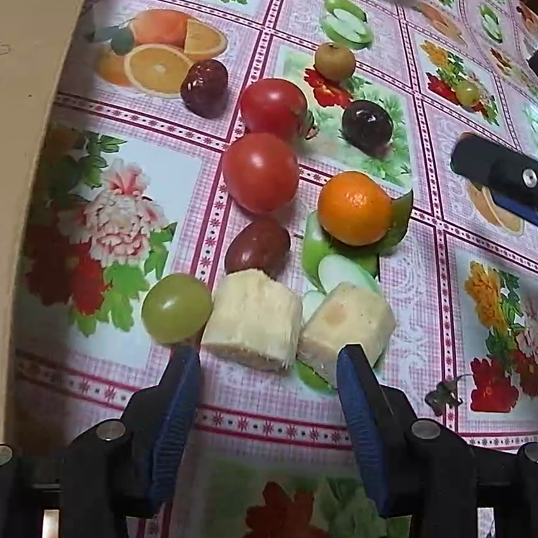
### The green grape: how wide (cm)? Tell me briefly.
I'd say 2.2 cm.

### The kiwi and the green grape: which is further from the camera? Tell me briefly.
That's the kiwi.

